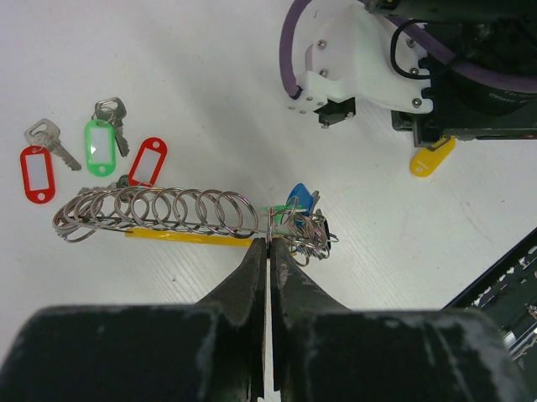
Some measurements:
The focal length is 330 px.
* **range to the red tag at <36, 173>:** 27.3cm
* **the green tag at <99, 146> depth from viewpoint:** 28.0cm
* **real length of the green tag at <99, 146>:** 5.1cm
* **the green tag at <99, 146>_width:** 2.4cm
